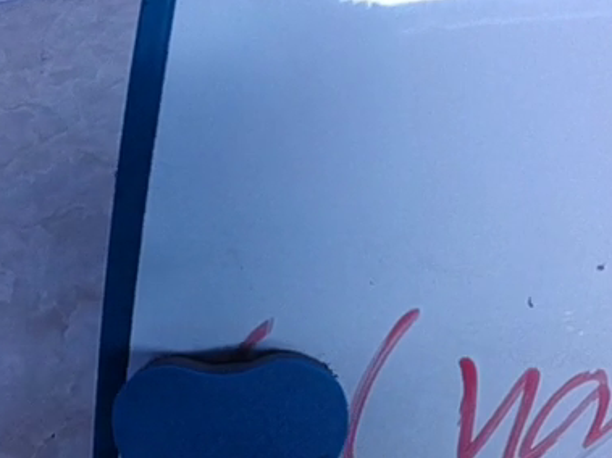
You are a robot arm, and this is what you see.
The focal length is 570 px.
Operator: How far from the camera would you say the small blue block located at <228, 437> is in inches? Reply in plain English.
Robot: The small blue block located at <228, 437> has a depth from the camera of 3.3 in.
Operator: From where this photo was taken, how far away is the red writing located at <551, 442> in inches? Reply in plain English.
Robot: Looking through the camera, the red writing located at <551, 442> is about 4.2 in away.
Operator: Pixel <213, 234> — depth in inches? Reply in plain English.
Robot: As far as I can tell, pixel <213, 234> is 3.6 in from the camera.
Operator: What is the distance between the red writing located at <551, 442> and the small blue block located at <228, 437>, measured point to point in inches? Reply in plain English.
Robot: The real-world distance between the red writing located at <551, 442> and the small blue block located at <228, 437> is approximately 2.7 in.
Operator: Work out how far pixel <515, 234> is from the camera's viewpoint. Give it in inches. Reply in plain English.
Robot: The range from the camera to pixel <515, 234> is 3.7 in.
